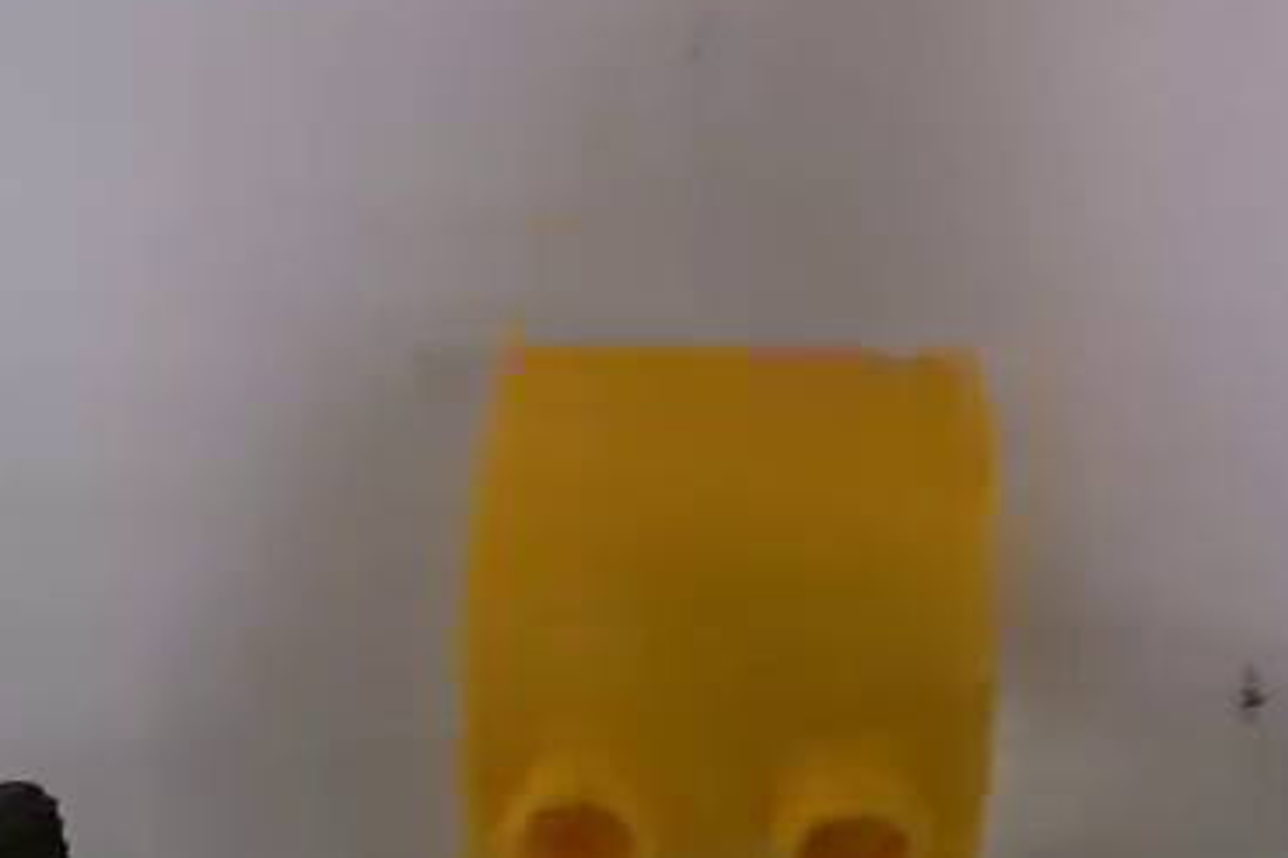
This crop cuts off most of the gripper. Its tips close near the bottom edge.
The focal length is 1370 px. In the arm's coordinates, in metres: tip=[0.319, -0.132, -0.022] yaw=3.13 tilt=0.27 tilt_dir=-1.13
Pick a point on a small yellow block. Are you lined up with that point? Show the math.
Small yellow block: at (733, 593)
Going straight down, the gripper lands at: (730, 856)
Error right in the image ≈ 0.002 m
Error up in the image ≈ 0.024 m
Image right, in the arm's axes = (cos(yaw), sin(yaw)) = (cos(3.13), sin(3.13)) = (-1.000, 0.012)
Image up, in the arm's axes = (-sin(yaw), cos(yaw)) = (-0.012, -1.000)
Move = error right × image right + error up × image up = 0.002 × (-1.000, 0.012) + 0.024 × (-0.012, -1.000) = (-0.002, -0.024) m
Goal = tip + move = (0.319, -0.132) + (-0.002, -0.024) = (0.317, -0.156) m
Length of the move = √((-0.002)² + (-0.024)²) = 0.024 m
Lined up (within 0.02 m)? 0.024 ≥ 0.02, so no
